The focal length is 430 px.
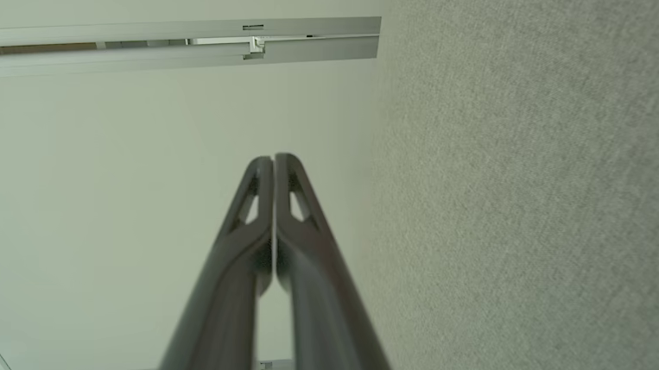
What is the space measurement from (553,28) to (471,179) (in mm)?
94

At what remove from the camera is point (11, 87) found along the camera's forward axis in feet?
2.144

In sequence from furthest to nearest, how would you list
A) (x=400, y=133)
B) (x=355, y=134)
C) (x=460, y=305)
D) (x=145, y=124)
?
(x=355, y=134)
(x=145, y=124)
(x=400, y=133)
(x=460, y=305)

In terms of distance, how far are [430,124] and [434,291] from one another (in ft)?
0.375

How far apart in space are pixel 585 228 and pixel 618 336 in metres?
0.039

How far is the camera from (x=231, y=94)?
0.751 metres

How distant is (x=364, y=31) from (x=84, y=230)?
72.5 cm

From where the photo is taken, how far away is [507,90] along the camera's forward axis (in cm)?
21.6

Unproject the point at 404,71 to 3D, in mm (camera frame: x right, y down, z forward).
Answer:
(58, -89, 338)

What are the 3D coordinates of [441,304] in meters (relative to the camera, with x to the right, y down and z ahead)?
(0.071, 0.077, 0.304)

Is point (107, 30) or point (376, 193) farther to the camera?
point (107, 30)

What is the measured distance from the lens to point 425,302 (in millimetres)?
333

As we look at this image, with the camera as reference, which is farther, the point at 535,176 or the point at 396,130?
the point at 396,130

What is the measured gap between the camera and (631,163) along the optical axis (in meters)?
0.159

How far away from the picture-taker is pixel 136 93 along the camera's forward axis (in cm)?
71.2

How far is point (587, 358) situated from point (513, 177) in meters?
0.078

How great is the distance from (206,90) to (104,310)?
0.706m

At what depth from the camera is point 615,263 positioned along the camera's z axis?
0.172 meters

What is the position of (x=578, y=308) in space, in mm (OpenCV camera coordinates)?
(97, 48, 191)

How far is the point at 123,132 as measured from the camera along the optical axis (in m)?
0.755

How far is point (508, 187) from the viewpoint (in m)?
0.223

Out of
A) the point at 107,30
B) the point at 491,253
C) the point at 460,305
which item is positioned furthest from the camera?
the point at 107,30

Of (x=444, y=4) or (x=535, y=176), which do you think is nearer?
(x=535, y=176)
